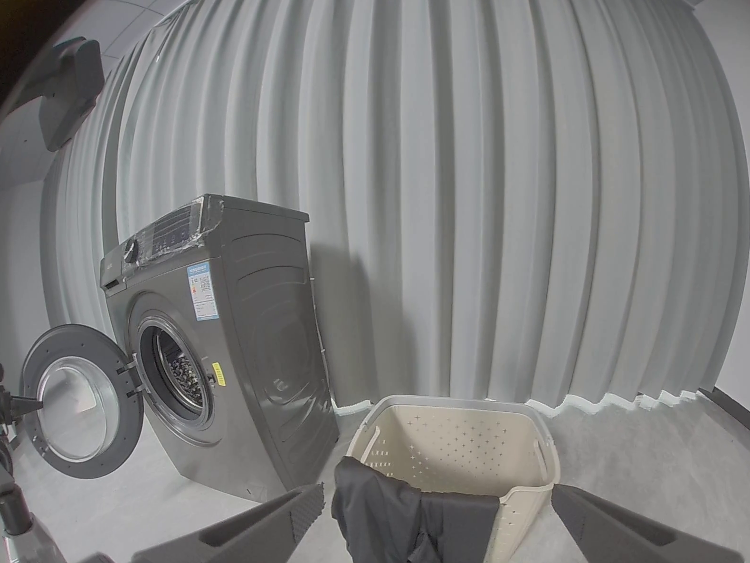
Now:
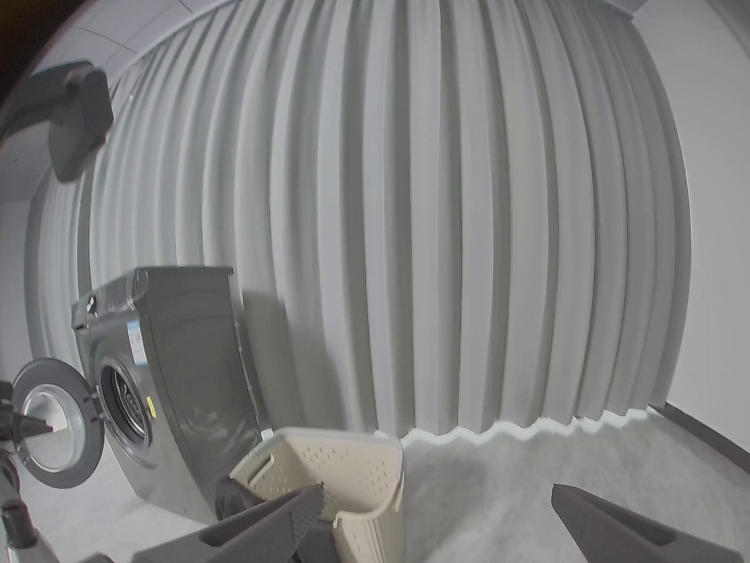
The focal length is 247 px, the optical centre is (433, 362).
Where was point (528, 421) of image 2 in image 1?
[599, 395]
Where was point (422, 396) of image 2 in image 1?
[501, 365]
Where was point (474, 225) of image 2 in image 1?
[569, 192]
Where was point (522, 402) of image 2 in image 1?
[595, 376]
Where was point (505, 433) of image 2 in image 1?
[575, 406]
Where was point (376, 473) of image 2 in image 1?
[493, 442]
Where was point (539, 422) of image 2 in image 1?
[606, 397]
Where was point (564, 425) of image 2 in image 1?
[628, 401]
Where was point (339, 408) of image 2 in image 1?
[413, 375]
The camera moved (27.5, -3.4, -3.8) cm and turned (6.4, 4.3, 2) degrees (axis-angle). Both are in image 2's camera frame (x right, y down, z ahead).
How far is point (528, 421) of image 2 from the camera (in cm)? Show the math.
In image 1: (599, 395)
Lens distortion: too large to triangulate
Estimated depth ~ 116.9 cm
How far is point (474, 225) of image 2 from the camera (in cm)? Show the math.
In image 1: (569, 192)
Lens distortion: too large to triangulate
Estimated depth ~ 89.7 cm
